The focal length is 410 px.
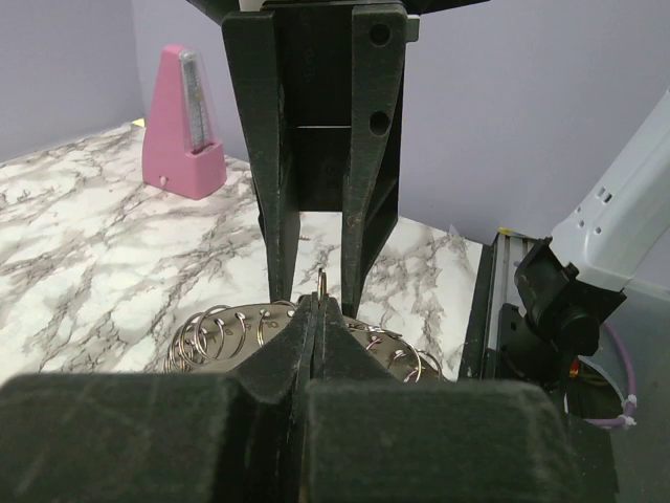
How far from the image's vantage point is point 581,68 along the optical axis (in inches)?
21.72

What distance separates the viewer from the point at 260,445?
2.03 inches

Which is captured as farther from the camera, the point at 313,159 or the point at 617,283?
the point at 617,283

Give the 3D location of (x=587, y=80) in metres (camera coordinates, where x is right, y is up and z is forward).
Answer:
(0.342, 0.241, 0.555)

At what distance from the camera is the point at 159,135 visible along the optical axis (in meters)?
0.59

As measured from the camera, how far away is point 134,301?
0.44 m

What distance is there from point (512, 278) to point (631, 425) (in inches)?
9.41

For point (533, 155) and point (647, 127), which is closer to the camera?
point (647, 127)

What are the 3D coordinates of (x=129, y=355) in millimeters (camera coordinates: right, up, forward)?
(-196, -93, 382)

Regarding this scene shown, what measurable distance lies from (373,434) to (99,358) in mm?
417

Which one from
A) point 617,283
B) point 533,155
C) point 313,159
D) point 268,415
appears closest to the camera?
point 268,415

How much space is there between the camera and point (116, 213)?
559mm

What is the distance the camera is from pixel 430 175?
0.70 metres

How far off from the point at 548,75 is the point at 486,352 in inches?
15.60

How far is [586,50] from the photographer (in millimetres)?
540

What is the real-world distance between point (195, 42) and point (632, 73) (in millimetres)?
687

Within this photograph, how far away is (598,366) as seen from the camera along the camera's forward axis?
484mm

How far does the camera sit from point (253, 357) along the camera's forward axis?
90 mm

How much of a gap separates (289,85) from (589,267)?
11.59 inches

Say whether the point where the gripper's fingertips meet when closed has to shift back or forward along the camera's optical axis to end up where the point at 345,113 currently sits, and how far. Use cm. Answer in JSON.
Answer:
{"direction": "forward", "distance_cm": 4.0}

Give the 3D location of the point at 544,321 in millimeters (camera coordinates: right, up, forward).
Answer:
(190, -59, 373)

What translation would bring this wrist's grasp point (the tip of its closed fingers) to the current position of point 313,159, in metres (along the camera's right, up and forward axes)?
(-0.006, 0.067, 0.056)

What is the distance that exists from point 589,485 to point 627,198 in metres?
0.25

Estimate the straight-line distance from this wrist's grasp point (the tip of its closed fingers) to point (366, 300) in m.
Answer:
0.36

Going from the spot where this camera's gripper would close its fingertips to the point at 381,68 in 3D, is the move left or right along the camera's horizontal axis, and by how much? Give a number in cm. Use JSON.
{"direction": "right", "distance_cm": 2.3}

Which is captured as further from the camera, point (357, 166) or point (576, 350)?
point (576, 350)

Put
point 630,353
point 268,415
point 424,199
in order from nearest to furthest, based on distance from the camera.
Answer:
1. point 268,415
2. point 630,353
3. point 424,199
